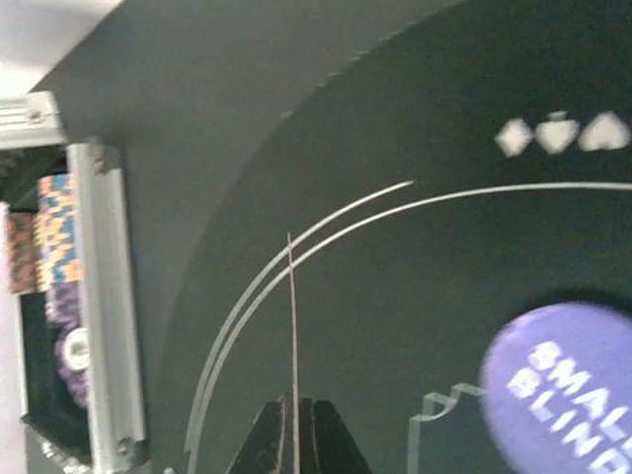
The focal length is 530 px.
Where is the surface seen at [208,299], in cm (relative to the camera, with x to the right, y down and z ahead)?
(-5.3, 3.1, 25.8)

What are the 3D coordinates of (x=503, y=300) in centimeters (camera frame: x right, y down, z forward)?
(4.8, 1.6, 14.0)

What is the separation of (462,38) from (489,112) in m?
0.023

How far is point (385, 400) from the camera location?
17.1 cm

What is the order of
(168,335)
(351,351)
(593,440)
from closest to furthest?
(593,440) < (351,351) < (168,335)

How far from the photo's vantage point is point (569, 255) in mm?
126

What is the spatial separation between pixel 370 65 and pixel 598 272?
9.3cm

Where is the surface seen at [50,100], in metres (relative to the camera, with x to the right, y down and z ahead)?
(-0.163, -0.084, 0.314)

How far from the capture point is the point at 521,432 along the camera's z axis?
0.130 meters

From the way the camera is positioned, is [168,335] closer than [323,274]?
No

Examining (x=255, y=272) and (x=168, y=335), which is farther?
(x=168, y=335)

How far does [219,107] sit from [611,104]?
171 mm

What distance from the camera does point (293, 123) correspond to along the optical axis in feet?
0.666

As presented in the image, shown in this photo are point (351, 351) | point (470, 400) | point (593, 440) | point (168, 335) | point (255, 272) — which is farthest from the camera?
point (168, 335)

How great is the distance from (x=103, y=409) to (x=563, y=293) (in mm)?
275

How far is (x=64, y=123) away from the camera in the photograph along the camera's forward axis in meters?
0.441

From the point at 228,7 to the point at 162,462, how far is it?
0.827ft

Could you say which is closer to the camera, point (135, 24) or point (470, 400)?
point (470, 400)

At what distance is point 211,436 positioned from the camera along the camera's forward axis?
25.9cm

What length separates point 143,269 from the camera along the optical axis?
0.320 metres

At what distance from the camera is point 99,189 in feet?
1.070

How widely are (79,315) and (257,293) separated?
0.157 meters

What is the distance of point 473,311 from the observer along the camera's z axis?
146 mm
